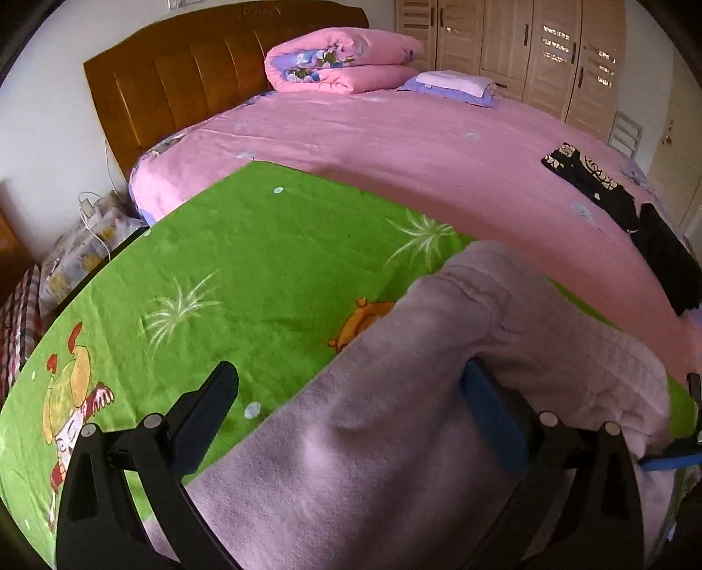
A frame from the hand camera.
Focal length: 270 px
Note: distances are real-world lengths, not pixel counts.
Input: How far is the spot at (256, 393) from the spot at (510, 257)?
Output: about 15.4cm
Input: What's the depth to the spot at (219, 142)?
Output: about 62.8cm
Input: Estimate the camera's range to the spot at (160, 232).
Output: about 22.5cm
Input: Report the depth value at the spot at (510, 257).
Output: about 13.2cm
